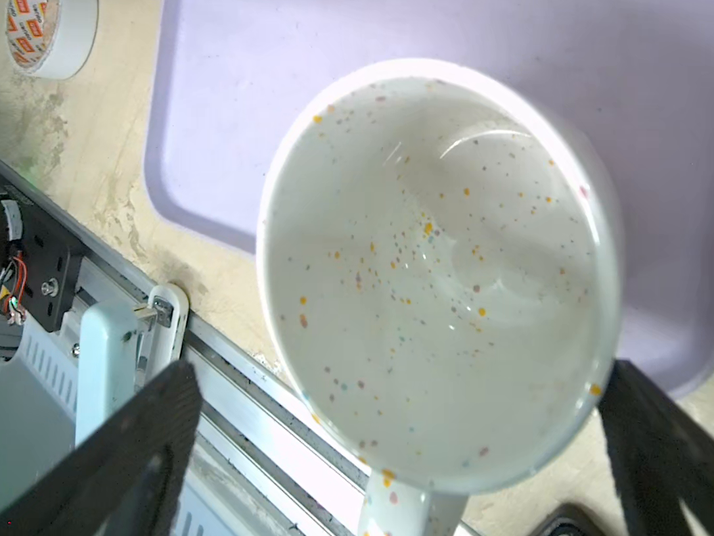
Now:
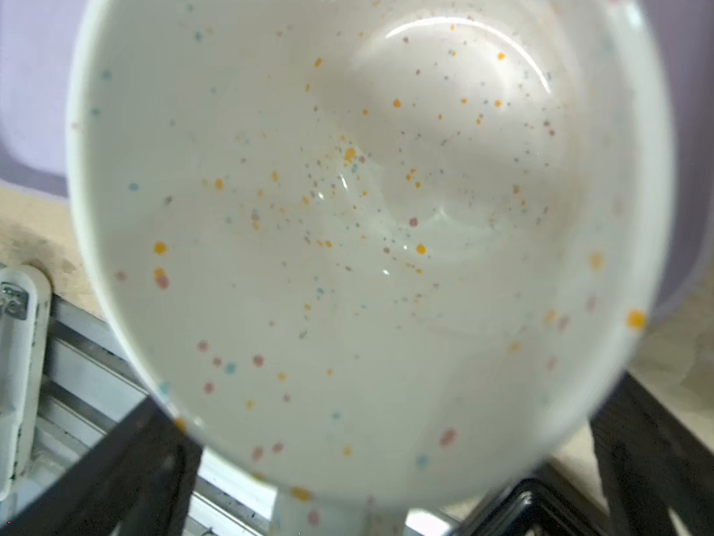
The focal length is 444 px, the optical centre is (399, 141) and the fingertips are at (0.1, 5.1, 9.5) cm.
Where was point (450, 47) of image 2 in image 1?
[510, 150]
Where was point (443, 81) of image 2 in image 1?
[504, 177]
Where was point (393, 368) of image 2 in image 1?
[448, 404]
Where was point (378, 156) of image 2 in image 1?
[450, 231]
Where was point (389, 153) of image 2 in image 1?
[459, 230]
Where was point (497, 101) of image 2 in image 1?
[548, 197]
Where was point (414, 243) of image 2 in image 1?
[476, 306]
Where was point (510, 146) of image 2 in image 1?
[557, 235]
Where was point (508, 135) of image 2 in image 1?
[555, 226]
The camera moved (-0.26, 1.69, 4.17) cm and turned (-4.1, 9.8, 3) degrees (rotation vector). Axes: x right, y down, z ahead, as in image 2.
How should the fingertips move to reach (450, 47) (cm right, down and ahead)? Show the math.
Match in image 1: (510, 150)
Lens distortion: small, but non-square pixels can throw off triangulation
Depth by eye: about 13.7 cm
Right of the camera: about 1.6 cm
Down from the camera: about -2.7 cm
Offset = (right, down, depth) - fingertips = (1.6, -2.7, 13.7) - (0.1, 5.1, 9.5) = (1.5, -7.8, 4.2) cm
Is that point where the fingertips would close? no
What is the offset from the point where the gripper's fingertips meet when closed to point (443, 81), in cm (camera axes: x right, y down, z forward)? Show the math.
Match in image 1: (504, 177)
Lens distortion: small, but non-square pixels can throw off triangulation
Depth by eye: about 14.0 cm
Right of the camera = (x - centre x) * depth / focal length = (443 - 399) * 14.0 / 444 = 1.4 cm
Down from the camera = (y - centre y) * depth / focal length = (81 - 141) * 14.0 / 444 = -1.9 cm
Offset = (right, down, depth) - fingertips = (1.4, -1.9, 14.0) - (0.1, 5.1, 9.5) = (1.3, -7.0, 4.5) cm
Is that point where the fingertips would close? no
